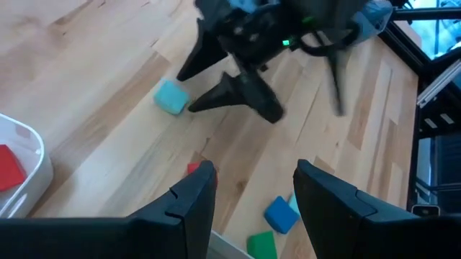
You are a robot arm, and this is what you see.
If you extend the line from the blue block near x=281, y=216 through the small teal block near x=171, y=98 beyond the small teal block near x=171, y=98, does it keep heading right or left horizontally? left
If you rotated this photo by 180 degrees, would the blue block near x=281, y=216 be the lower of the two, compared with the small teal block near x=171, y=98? no
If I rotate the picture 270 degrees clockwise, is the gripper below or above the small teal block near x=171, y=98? above
